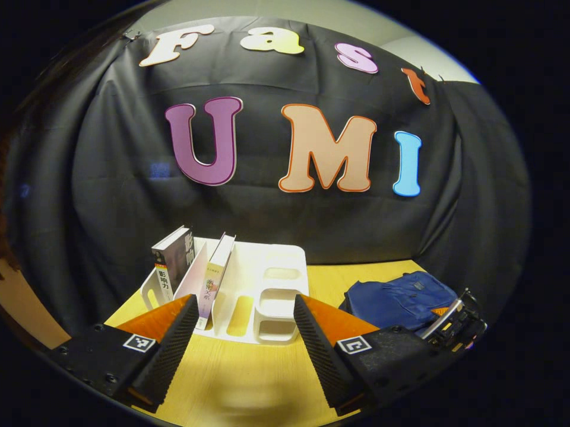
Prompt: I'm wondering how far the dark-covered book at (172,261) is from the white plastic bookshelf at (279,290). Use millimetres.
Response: 230

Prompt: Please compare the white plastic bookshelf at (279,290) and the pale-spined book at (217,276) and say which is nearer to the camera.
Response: pale-spined book

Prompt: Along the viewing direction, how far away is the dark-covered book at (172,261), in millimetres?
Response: 322

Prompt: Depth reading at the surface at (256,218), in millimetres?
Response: 613

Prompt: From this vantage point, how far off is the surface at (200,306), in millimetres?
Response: 305

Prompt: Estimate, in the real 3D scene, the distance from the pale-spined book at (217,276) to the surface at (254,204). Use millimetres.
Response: 339

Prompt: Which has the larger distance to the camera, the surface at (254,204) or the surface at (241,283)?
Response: surface at (254,204)

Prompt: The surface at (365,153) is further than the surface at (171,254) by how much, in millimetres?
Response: 238

